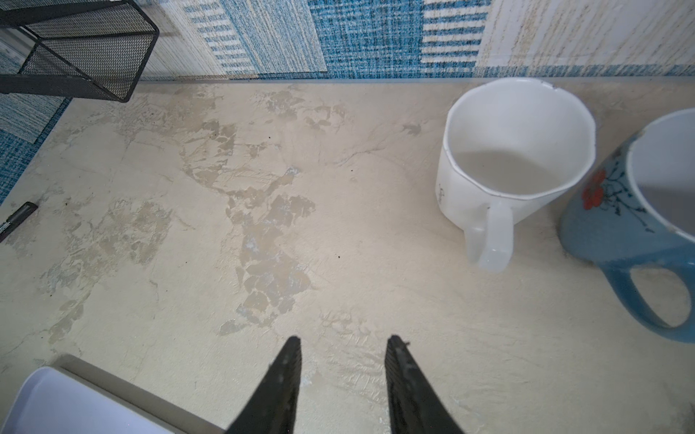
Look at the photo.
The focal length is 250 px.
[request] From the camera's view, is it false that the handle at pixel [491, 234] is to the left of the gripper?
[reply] Yes.
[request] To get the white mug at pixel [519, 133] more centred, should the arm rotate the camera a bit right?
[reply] Yes.
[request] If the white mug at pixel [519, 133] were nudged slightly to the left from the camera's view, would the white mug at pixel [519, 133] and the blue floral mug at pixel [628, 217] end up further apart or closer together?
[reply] Further apart.
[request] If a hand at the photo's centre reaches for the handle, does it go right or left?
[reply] Right.
